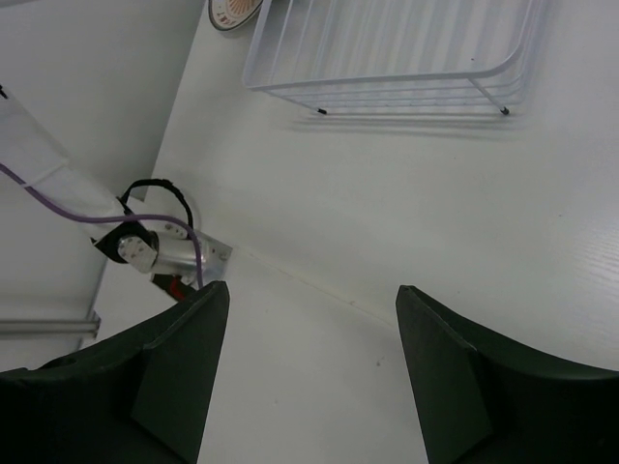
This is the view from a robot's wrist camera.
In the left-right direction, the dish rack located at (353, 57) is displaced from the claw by 6 cm right.
